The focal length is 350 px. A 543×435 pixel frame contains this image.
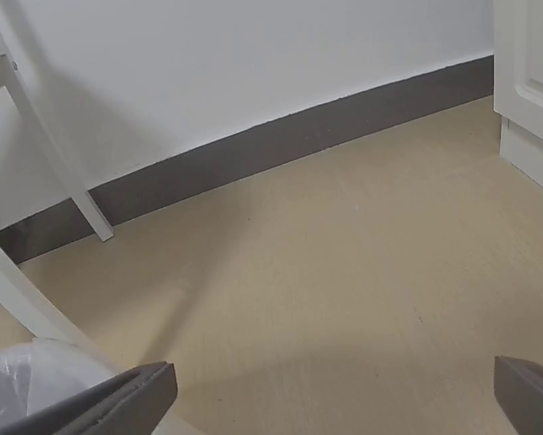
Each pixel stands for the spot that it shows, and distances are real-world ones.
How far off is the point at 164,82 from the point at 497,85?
53.6cm

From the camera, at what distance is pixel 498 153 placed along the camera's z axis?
49.7 centimetres

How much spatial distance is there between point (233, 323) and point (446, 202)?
33.9 centimetres

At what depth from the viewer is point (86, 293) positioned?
1.873 feet

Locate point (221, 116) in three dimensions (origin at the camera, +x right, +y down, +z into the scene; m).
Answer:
(-0.092, -0.181, 0.617)

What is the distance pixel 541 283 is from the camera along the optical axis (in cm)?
31.5

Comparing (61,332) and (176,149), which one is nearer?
(61,332)

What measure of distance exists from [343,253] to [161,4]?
47.5cm

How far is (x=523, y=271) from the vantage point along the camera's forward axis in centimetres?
33.5

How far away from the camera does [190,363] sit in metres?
0.405

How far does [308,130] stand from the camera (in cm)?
65.0

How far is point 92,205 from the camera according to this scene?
0.634m

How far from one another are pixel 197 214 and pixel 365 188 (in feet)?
1.016

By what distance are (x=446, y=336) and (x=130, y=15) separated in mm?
630

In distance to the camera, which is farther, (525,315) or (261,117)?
(261,117)

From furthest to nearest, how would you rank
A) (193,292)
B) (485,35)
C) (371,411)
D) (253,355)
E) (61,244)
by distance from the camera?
1. (61,244)
2. (485,35)
3. (193,292)
4. (253,355)
5. (371,411)

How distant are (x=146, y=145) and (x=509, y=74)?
2.001 ft

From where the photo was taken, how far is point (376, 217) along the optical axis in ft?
1.599

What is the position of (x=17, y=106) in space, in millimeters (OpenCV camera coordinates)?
(-420, -170, 491)

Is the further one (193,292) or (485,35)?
(485,35)

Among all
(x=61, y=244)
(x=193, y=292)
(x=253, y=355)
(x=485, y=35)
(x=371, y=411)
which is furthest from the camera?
(x=61, y=244)

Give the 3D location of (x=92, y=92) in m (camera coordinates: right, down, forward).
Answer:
(-0.318, -0.210, 0.557)

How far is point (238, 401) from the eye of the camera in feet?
1.150
